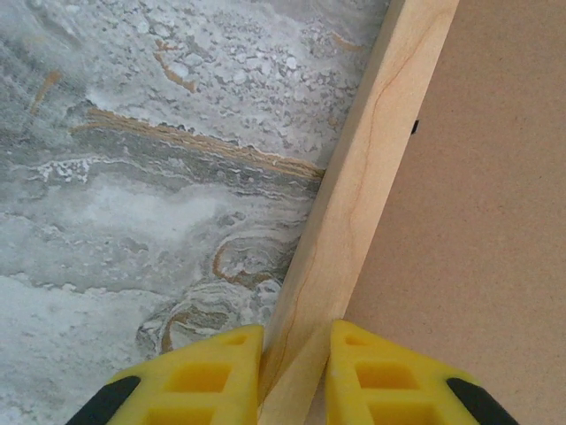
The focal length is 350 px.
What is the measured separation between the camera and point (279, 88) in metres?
0.102

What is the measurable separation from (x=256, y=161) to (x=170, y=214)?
0.028 meters

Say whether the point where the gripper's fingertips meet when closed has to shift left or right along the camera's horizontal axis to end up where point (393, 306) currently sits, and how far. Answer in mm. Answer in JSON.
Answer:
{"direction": "right", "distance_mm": 31}

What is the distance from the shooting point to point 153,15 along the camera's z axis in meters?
0.094

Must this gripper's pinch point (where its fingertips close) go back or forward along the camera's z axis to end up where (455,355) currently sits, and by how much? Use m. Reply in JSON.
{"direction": "forward", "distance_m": 0.019}

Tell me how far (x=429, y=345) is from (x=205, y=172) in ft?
0.287

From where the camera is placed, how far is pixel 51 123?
3.53 inches

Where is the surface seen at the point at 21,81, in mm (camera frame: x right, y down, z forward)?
(-68, -34, 88)

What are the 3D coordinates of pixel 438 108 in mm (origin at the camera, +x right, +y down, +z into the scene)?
(47, -32, 107)

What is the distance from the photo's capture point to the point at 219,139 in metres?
0.099

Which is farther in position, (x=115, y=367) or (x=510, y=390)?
(x=510, y=390)

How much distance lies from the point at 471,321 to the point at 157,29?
0.426 ft

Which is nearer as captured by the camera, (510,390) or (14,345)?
(14,345)

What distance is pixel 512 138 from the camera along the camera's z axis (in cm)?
11.3

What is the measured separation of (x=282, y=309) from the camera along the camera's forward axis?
0.092 m

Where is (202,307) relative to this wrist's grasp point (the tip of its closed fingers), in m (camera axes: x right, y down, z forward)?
(-0.025, -0.008, 0.006)

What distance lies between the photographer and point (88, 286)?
92 mm

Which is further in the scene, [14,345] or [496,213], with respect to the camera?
[496,213]

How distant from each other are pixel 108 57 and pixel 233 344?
0.266 ft

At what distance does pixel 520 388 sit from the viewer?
0.118 meters

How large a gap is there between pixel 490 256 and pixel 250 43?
10.1cm

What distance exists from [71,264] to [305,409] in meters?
0.074

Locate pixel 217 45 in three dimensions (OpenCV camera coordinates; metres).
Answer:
(-0.020, -0.047, 0.098)

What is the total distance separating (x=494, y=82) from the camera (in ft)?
0.362

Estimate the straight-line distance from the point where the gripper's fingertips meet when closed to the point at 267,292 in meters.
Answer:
0.017
